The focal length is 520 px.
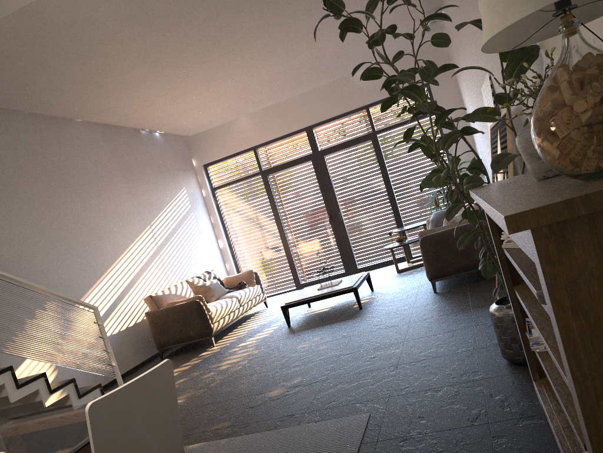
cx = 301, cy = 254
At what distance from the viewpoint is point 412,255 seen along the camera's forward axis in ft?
31.4

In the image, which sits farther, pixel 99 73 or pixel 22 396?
pixel 99 73

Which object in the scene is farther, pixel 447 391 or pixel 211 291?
pixel 211 291

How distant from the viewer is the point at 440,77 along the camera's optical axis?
8.88m

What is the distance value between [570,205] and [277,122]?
359 inches

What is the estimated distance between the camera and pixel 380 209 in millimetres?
9658

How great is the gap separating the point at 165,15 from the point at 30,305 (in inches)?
112

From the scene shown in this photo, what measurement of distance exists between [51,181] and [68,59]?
1.99 m

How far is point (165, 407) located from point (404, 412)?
163 centimetres

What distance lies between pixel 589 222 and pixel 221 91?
722cm

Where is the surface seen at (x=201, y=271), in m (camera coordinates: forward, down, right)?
(9.50, 0.30, -1.82)

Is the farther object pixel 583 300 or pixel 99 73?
pixel 99 73

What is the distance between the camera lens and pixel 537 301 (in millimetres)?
2369

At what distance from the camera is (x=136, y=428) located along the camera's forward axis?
6.15 ft

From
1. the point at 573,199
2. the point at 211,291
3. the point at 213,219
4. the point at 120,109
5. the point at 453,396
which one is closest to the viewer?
the point at 573,199

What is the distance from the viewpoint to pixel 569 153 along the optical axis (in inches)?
46.0

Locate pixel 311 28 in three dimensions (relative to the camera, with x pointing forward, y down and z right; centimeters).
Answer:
(620, -270, 12)

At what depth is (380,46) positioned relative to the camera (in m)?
7.87

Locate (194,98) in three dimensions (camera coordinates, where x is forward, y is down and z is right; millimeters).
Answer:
(7547, -2269, -1547)

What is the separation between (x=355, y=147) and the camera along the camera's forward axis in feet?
31.5

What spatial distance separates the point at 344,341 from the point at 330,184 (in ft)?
16.6

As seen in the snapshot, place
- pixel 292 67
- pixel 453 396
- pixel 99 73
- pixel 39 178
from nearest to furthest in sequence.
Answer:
pixel 453 396 → pixel 99 73 → pixel 39 178 → pixel 292 67

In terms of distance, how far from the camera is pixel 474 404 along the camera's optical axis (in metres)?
2.95
